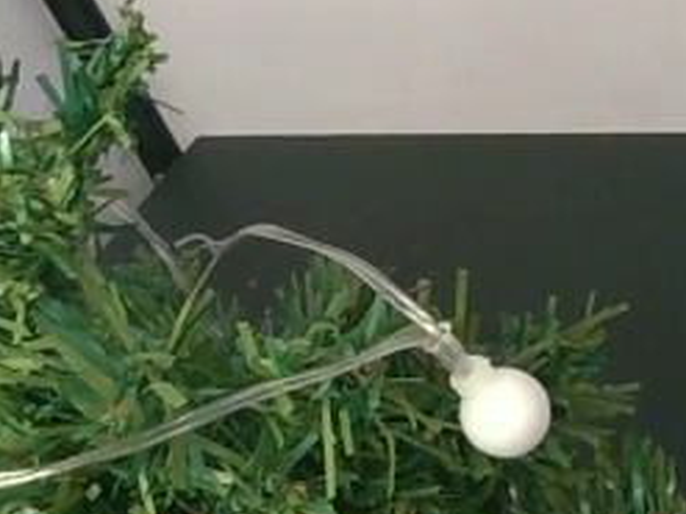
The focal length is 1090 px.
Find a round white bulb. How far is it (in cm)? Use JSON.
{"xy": [506, 412], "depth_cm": 18.0}
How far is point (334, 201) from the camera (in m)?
0.864
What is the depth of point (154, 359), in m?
0.176
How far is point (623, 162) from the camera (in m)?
0.761
